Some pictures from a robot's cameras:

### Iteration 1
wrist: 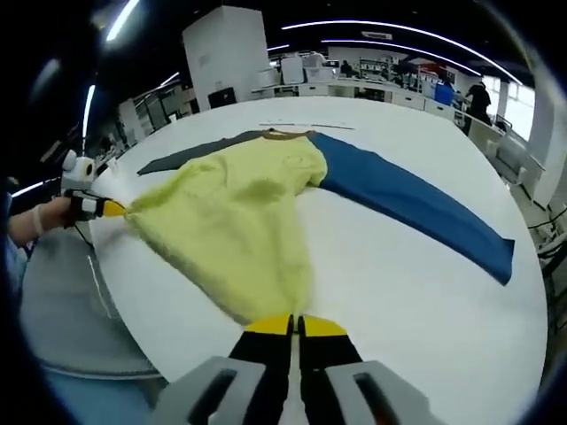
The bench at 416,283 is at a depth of 14cm.
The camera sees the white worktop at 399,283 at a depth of 14cm.
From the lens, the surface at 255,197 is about 21cm away.
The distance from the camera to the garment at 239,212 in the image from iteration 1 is 19cm.

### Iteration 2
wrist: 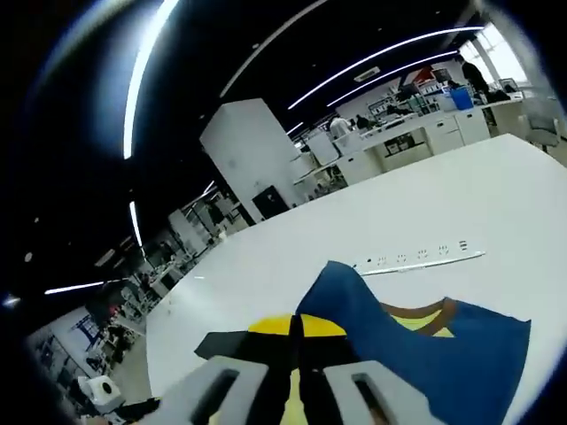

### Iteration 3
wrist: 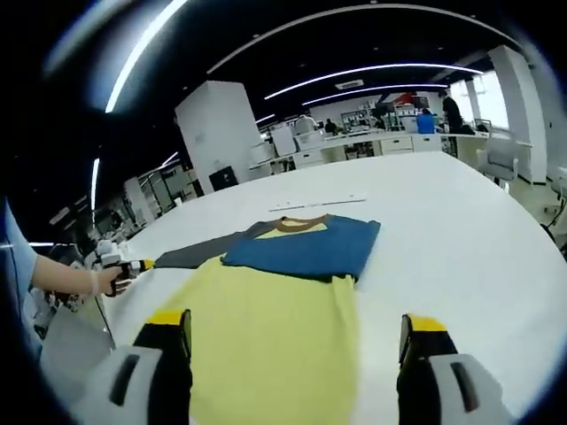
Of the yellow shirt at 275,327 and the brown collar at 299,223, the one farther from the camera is the brown collar.

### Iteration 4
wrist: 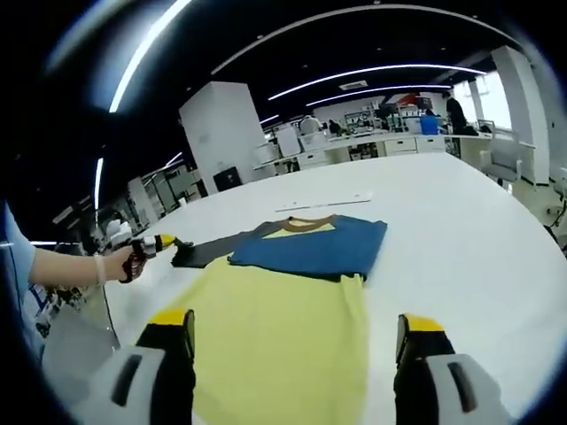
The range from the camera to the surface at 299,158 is 235cm.
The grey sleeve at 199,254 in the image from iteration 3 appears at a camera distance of 45cm.
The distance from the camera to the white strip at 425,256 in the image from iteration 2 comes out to 27cm.
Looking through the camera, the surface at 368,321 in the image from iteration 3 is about 17cm away.
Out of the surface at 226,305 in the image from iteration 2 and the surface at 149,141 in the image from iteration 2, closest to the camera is the surface at 226,305 in the image from iteration 2.
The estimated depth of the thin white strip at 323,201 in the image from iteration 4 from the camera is 53cm.
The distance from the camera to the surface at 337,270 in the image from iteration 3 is 24cm.
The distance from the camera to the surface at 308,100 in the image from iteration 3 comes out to 520cm.
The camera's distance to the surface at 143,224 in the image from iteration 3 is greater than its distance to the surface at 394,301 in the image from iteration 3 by 403cm.
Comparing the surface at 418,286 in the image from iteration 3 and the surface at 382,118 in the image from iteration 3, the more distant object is the surface at 382,118 in the image from iteration 3.
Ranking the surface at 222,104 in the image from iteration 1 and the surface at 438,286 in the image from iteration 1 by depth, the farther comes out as the surface at 222,104 in the image from iteration 1.
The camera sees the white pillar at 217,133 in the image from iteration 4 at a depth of 260cm.
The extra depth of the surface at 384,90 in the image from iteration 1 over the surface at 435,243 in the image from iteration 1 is 139cm.
